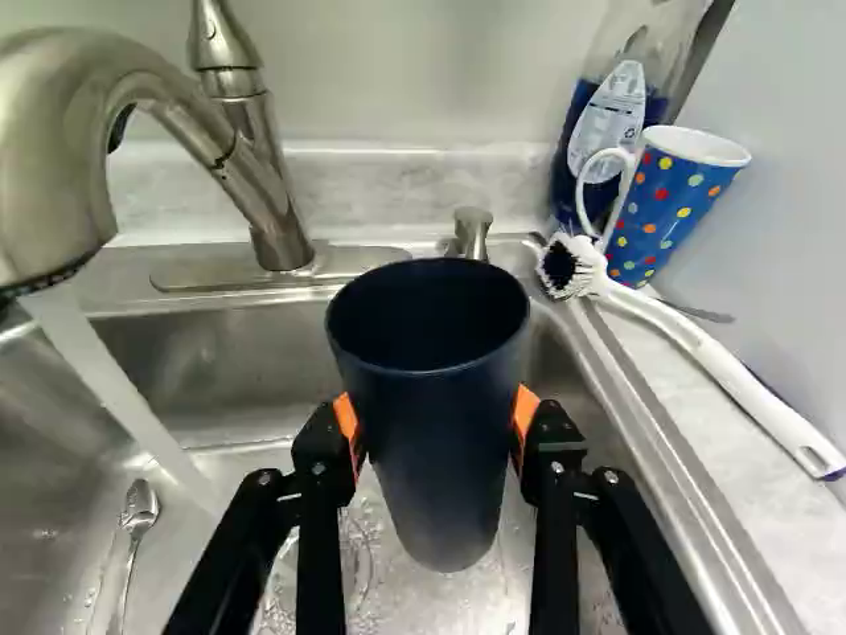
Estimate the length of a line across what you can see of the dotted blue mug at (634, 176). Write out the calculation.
Physical size ~ 11.3 cm
Endpoints: (601, 149), (695, 227)
Size in pixels = sqrt((695 - 601)**2 + (227 - 149)**2) = 122 px
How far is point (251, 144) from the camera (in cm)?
23.4
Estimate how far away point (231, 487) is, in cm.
38.1
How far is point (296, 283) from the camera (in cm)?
31.9
